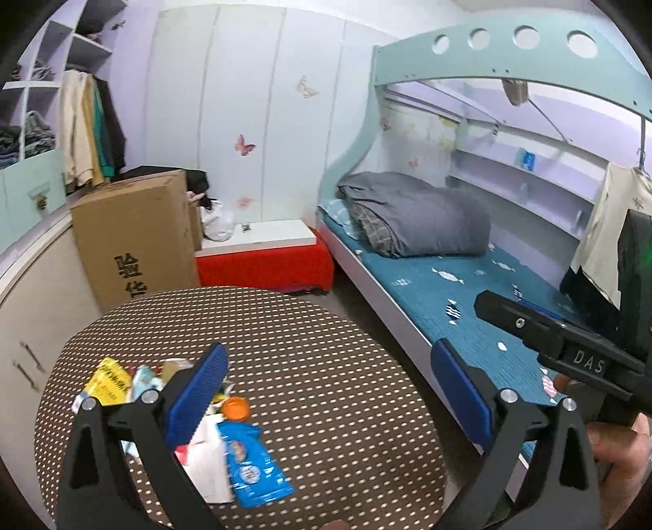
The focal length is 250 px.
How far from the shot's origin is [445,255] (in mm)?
1320

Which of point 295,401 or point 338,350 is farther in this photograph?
point 338,350

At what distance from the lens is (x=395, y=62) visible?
101.4cm

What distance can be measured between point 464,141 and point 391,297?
1623 millimetres

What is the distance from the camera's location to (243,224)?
149.9 centimetres

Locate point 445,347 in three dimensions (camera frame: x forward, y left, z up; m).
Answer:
(0.097, -0.051, -0.032)

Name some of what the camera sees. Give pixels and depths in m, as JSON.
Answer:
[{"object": "tabletop", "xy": [326, 326], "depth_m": 0.382}, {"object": "box", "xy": [135, 241], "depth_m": 0.684}, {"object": "flat blue plastic snack wrapper", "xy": [254, 461], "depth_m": 0.186}]

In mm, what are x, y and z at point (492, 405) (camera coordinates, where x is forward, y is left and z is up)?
(60, -53, -43)

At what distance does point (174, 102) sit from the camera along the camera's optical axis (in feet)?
3.14

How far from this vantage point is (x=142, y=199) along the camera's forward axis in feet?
2.06

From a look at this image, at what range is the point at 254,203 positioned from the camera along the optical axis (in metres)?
1.49

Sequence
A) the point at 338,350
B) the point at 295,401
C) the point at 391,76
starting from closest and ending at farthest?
1. the point at 295,401
2. the point at 338,350
3. the point at 391,76

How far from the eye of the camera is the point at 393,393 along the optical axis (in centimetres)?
28.5

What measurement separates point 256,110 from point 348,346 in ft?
4.59

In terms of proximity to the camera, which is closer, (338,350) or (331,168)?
(338,350)

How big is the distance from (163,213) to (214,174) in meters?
0.72

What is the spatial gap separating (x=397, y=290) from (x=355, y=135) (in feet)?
3.54

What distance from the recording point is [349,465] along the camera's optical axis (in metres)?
0.20
